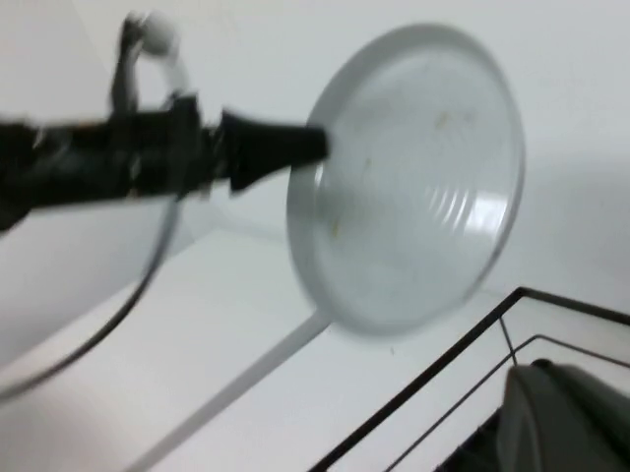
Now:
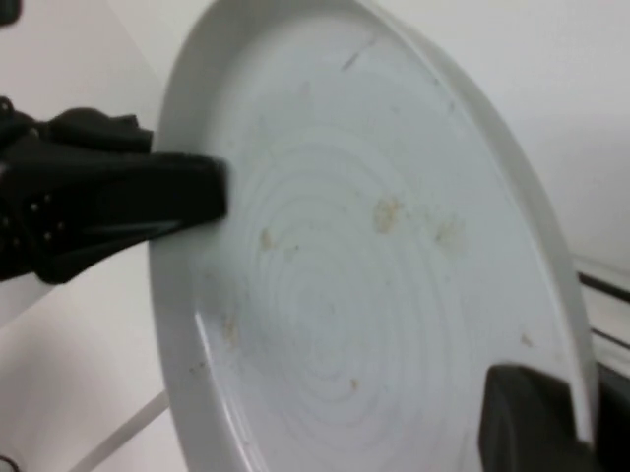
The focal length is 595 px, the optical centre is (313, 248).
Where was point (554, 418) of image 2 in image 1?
on the gripper
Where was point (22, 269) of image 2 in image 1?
moved
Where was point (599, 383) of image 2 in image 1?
on the gripper
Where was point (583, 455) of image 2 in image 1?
on the gripper
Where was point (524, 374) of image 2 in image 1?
on the gripper
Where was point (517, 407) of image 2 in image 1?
on the gripper
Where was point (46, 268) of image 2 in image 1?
moved
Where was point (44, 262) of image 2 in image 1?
moved
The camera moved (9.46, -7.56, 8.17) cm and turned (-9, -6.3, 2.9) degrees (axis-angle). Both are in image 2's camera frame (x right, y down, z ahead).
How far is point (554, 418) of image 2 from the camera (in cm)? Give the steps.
In image 1: it moves with the camera, so can't triangulate
Depth by eye ≈ 9.2 cm
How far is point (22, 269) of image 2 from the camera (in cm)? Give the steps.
In image 1: it moved, so can't triangulate
Depth by eye ≈ 22.7 cm
